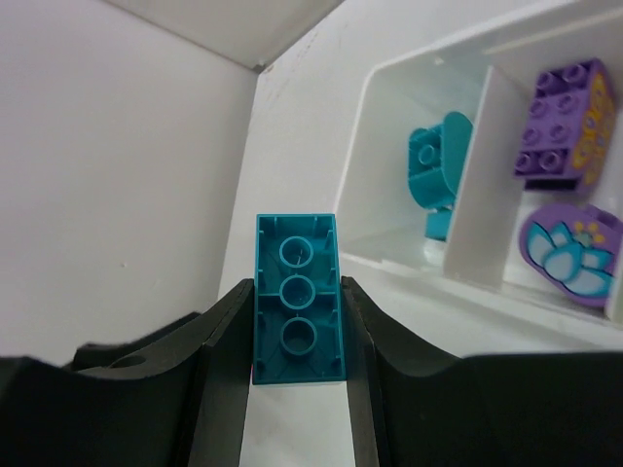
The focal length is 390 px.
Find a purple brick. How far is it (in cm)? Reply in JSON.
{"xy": [568, 131], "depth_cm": 19.4}
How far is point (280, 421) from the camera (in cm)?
45.7
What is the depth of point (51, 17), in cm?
63.3
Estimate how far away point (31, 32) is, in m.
0.619
